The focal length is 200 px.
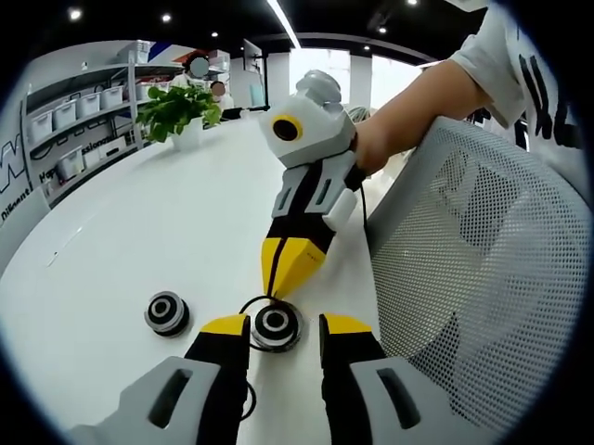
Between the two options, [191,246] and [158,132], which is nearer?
[191,246]

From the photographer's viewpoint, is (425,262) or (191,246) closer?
(425,262)

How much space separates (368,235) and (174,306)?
0.259 m

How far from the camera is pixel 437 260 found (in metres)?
0.151

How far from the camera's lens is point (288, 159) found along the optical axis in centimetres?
18.6

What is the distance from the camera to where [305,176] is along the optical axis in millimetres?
181

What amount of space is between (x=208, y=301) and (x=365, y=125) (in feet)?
0.828

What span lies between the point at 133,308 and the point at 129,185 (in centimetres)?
45.4

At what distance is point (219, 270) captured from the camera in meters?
0.196

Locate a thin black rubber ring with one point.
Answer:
[245, 305]

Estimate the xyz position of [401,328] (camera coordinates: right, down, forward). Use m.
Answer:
(0.103, 0.097, 0.147)

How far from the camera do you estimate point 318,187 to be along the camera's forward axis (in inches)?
6.20

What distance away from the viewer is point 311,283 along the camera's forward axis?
18.7cm

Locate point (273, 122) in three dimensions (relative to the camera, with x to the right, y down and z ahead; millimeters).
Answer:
(-16, -88, 150)

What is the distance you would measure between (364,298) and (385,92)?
19.232ft

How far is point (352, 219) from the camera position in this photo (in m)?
0.278

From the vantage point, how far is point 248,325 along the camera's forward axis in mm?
97

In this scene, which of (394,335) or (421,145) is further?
(421,145)
